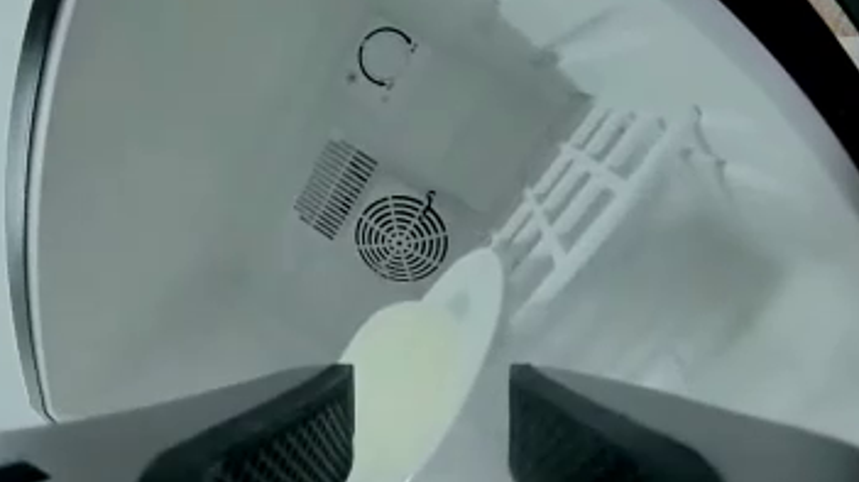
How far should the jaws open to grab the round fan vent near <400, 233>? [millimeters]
Just about 77mm.

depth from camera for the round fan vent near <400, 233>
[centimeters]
It's 31cm away.

